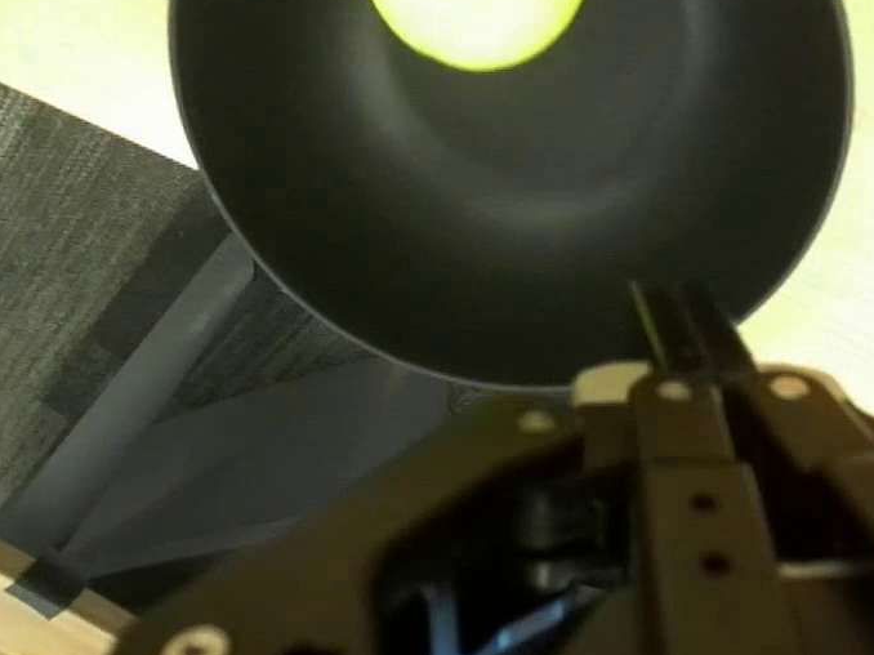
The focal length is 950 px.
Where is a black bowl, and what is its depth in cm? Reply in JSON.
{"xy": [456, 201], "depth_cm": 30.5}
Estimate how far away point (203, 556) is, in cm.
116.7
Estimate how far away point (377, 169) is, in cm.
29.7
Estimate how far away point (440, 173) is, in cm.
30.3
